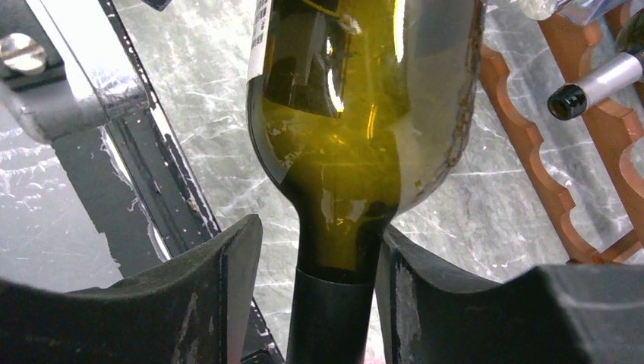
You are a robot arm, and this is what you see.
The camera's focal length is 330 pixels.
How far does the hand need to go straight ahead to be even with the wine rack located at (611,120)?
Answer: That'd be 15.2 cm.
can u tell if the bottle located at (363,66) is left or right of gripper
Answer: Pretty sure it's right.
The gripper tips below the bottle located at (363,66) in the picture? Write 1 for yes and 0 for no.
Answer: 1.
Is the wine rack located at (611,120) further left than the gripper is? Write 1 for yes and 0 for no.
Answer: 0
